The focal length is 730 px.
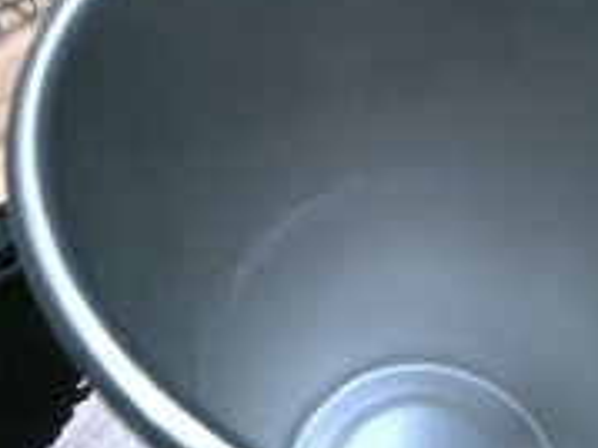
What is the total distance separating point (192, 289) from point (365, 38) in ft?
0.138

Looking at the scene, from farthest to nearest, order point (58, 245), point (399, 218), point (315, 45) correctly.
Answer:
point (399, 218) → point (315, 45) → point (58, 245)

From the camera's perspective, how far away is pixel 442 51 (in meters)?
0.105

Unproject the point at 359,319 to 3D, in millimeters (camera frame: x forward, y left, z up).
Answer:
(147, -12, -19)

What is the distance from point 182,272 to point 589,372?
82mm

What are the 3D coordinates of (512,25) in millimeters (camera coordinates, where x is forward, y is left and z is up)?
(100, -31, 29)

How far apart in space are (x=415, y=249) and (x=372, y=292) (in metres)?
0.013

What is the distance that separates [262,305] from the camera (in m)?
0.108

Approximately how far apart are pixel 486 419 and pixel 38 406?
3.93 inches

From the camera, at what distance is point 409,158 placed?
4.74 inches

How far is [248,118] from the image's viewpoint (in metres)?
0.098

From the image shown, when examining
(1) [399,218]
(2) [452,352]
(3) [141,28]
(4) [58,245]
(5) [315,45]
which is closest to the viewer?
(4) [58,245]

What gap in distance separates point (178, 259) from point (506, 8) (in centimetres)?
5.6

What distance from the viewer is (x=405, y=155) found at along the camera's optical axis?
0.120m

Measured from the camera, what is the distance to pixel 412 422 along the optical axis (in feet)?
0.504

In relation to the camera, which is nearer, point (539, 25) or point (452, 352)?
point (539, 25)

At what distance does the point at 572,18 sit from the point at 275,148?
0.046 meters

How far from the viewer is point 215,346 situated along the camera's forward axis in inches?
3.76

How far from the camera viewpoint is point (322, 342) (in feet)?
0.478

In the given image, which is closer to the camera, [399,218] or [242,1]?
[242,1]

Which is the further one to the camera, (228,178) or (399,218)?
(399,218)

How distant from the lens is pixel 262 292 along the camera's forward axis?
4.21 inches

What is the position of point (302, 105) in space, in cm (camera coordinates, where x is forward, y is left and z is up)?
(10.5, -0.1, 1.7)
